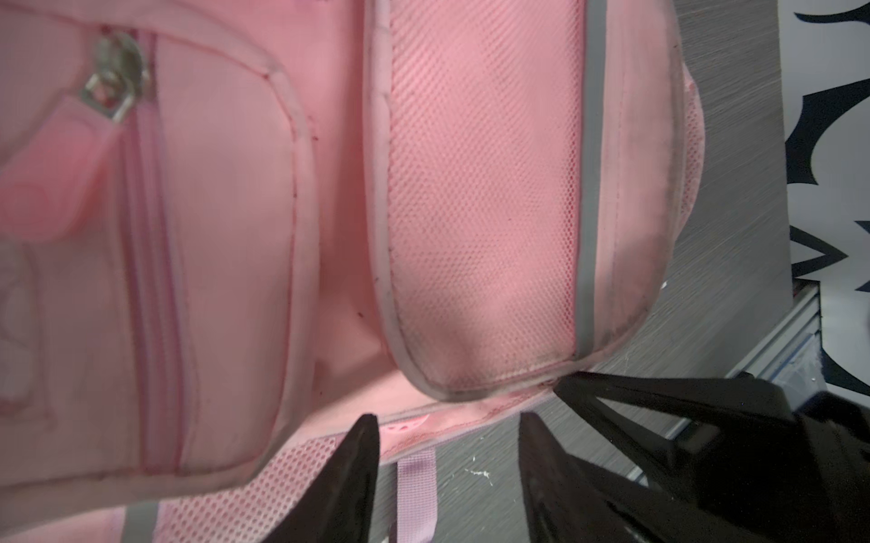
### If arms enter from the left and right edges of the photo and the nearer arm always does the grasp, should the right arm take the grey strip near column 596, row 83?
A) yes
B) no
A

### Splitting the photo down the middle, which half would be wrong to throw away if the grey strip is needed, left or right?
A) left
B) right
B

